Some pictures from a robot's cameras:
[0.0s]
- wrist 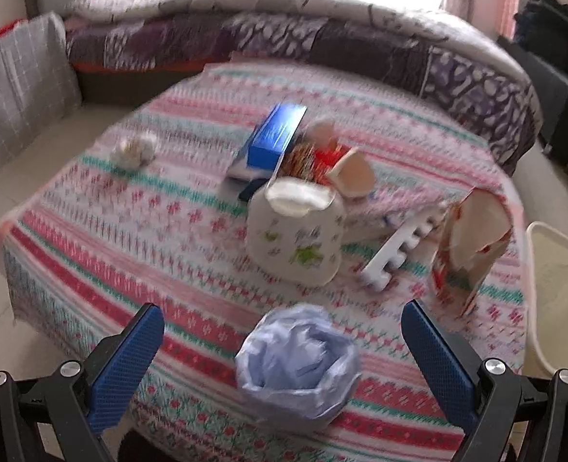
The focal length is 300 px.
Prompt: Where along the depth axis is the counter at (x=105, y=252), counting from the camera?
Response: about 26.9 cm

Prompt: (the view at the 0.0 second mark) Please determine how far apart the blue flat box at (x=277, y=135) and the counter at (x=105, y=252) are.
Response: about 22.5 cm

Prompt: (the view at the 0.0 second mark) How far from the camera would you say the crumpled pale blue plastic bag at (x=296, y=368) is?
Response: about 12.4 cm

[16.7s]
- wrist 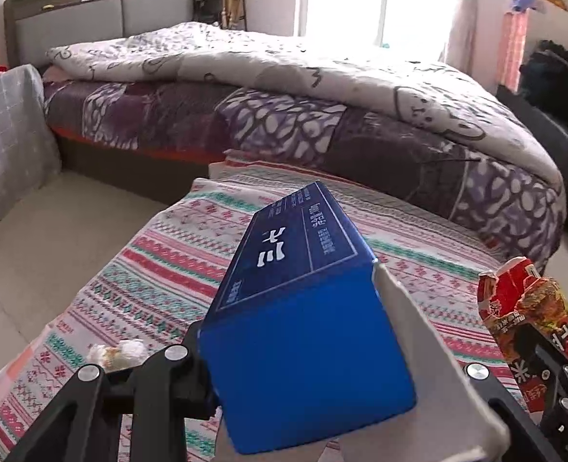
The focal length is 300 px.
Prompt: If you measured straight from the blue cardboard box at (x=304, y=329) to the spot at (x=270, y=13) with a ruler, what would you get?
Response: about 293.3 cm

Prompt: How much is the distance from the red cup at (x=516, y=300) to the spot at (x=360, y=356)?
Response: about 14.6 cm

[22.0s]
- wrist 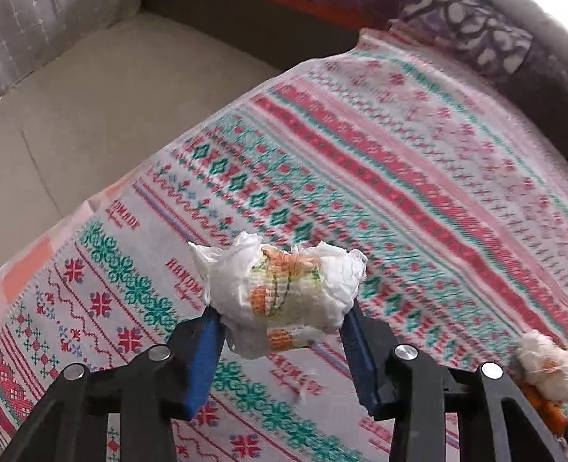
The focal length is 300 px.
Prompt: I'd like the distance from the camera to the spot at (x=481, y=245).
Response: about 20.1 cm

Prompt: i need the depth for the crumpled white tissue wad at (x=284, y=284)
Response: about 10.3 cm

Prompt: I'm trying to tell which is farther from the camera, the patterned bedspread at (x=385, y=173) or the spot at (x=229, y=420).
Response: the patterned bedspread at (x=385, y=173)

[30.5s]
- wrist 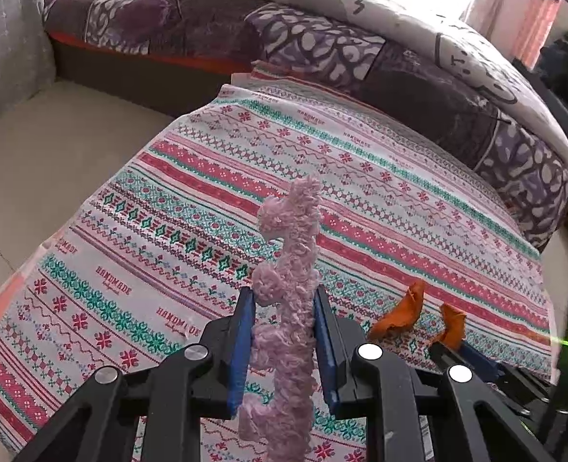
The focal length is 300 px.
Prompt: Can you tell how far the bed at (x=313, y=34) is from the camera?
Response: about 48.4 cm

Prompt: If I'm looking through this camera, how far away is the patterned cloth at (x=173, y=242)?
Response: about 27.3 cm

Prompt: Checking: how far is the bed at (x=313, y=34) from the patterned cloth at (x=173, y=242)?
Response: about 47.3 cm

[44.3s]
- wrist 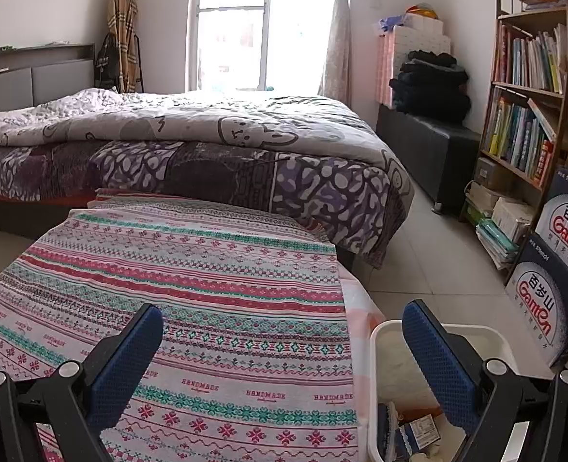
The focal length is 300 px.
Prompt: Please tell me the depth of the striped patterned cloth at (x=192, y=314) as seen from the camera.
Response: about 38.1 cm

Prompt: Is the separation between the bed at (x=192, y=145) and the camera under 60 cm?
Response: no

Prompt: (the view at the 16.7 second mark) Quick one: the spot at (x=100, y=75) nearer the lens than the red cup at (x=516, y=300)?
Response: no

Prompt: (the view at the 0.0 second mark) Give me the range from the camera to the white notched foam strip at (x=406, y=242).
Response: about 27.2 cm

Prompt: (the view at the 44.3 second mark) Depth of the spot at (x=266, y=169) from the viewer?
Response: about 69.0 cm

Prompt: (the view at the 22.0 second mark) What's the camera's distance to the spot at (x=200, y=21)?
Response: about 71.4 cm

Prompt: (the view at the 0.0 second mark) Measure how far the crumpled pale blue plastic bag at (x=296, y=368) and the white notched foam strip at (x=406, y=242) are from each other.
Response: about 19.2 cm

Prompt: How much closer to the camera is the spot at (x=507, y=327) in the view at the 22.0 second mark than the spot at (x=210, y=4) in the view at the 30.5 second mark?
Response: 34.5 cm

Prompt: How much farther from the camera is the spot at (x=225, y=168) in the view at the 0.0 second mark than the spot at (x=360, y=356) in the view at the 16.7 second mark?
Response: 29.1 cm

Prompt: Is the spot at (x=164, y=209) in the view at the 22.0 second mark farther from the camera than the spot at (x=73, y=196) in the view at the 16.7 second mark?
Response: no

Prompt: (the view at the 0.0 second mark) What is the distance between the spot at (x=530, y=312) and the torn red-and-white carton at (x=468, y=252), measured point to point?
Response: about 13.3 cm

